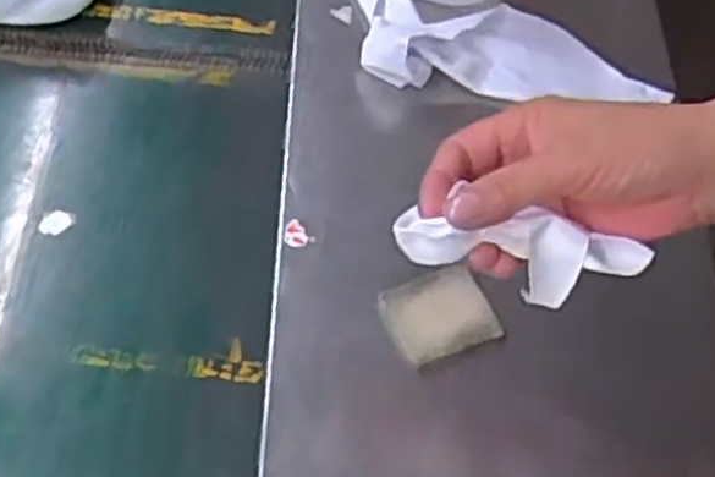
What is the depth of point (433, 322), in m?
0.538
